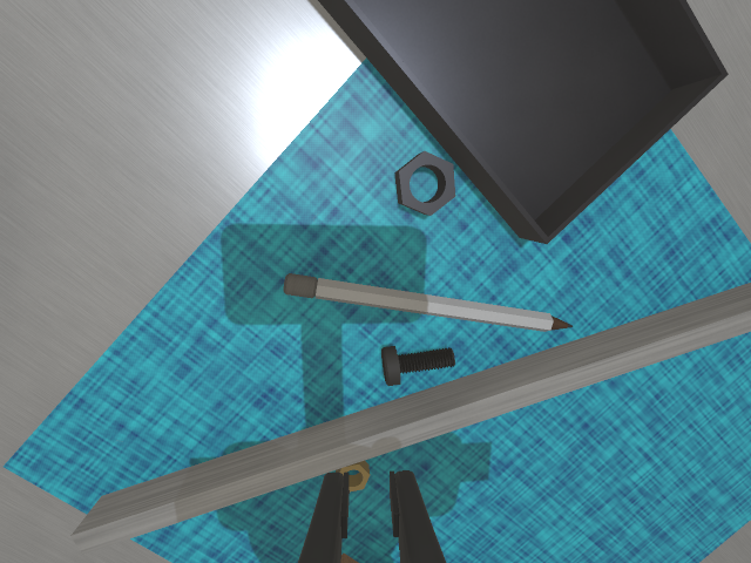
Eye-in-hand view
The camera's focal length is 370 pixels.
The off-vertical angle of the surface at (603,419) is 90°.
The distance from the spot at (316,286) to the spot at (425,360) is 2.0 inches.
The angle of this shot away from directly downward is 15°.
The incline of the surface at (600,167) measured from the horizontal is 89°.
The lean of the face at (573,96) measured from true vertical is 90°.
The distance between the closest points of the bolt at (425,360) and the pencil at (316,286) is 0.5 inches.
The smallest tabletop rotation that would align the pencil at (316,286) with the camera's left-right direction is 10°.
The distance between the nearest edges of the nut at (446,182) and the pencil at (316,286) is 1.2 inches.
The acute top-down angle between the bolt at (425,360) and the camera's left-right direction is 6°.
